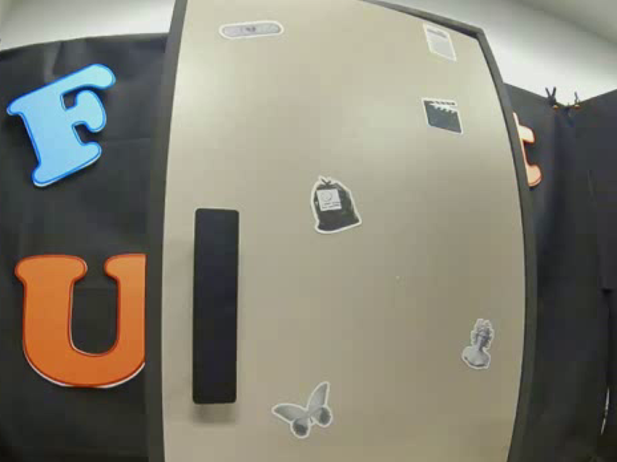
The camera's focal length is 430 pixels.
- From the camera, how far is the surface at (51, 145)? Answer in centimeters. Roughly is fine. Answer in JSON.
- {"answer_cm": 80}
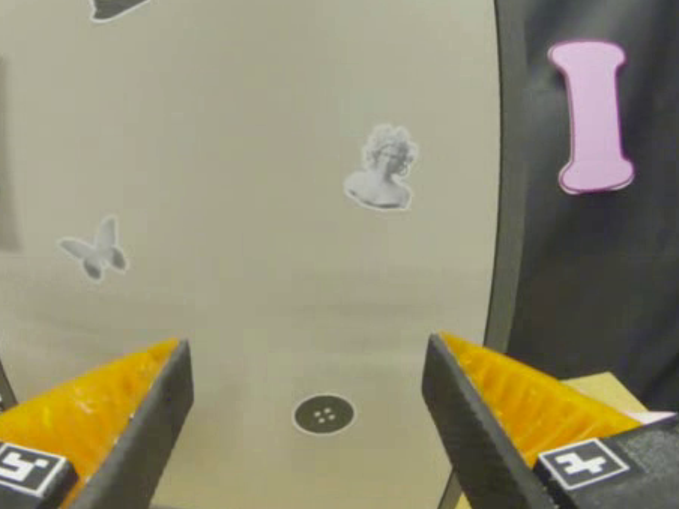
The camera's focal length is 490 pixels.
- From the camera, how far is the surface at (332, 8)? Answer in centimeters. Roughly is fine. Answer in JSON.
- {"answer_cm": 23}
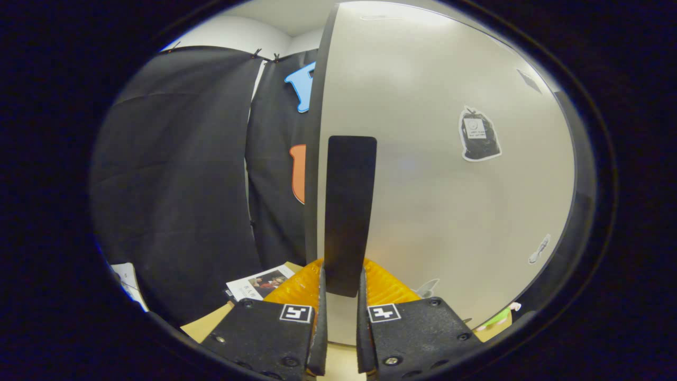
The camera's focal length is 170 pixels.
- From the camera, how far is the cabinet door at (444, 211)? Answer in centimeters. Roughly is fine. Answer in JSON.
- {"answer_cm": 13}
